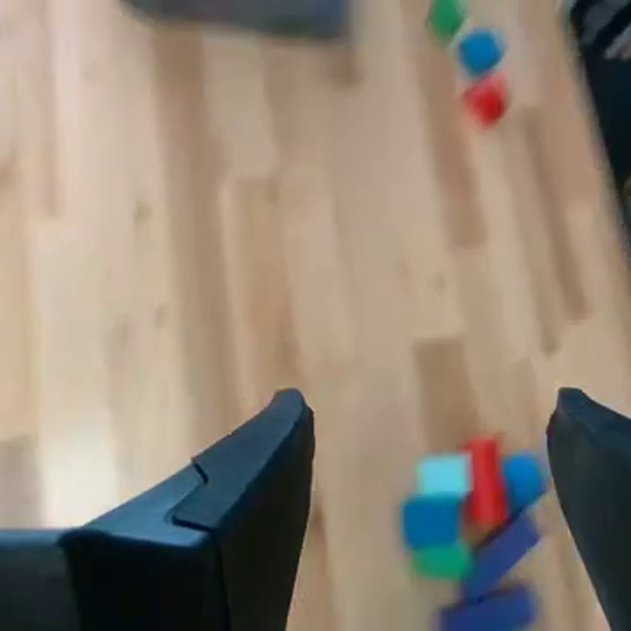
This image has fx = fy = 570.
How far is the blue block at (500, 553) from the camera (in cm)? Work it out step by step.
Real size ≈ 7.3 cm
Endpoints: (463, 593), (530, 521)
Apparent size = sqrt((530 - 463)^2 + (593 - 521)^2) = 98 px
Depth = focal length * real size / apparent size = 570 * 7.3 / 98 = 42.5 cm
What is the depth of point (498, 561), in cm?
41.3
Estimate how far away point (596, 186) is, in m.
0.54
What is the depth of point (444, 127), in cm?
49.9
